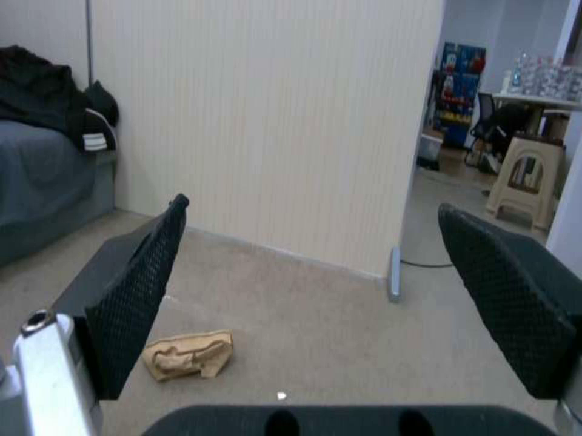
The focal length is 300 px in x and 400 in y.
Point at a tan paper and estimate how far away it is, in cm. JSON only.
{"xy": [188, 355], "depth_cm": 63.6}
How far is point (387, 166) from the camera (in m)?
1.08
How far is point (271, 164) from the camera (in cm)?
114.8
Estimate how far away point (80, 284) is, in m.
0.08
